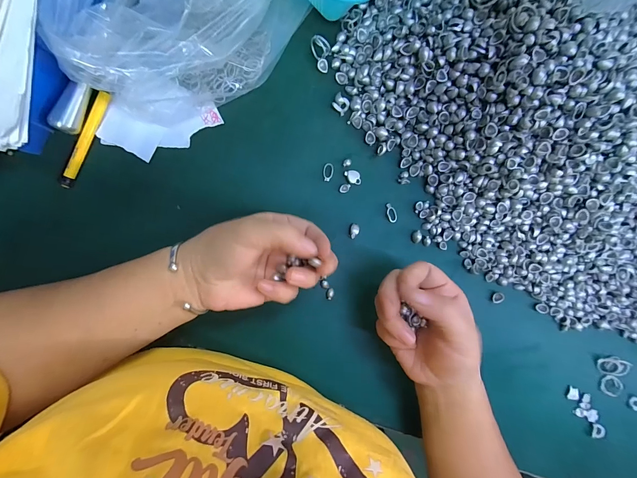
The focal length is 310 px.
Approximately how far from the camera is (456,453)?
0.257 m

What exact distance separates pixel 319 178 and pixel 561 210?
244 millimetres

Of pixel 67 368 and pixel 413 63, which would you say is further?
pixel 413 63

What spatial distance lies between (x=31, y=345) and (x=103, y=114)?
0.643 feet

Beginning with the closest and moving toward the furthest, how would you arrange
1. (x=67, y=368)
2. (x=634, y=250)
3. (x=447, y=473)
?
(x=67, y=368) → (x=447, y=473) → (x=634, y=250)

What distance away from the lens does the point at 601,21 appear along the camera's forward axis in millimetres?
257

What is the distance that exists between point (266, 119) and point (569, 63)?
265 millimetres

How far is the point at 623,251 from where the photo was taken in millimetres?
314

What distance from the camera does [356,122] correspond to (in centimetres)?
30.7

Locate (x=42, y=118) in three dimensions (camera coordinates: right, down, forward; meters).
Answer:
(-0.226, -0.099, 0.251)

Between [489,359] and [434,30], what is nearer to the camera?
[434,30]

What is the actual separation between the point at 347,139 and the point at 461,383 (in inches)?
9.49

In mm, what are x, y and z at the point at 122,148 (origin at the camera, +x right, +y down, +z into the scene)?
(-176, -81, 275)

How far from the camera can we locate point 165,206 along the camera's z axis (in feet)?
0.952

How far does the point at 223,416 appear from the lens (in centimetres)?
18.1

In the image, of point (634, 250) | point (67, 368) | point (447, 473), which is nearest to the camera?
point (67, 368)

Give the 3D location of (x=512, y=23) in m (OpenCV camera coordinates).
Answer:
(0.166, -0.185, 0.262)

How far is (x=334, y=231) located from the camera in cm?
30.9

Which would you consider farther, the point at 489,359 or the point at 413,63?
the point at 489,359

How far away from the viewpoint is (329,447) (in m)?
0.201

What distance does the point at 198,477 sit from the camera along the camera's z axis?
151 millimetres

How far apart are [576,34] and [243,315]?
380 mm

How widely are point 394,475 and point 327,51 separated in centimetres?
35.3
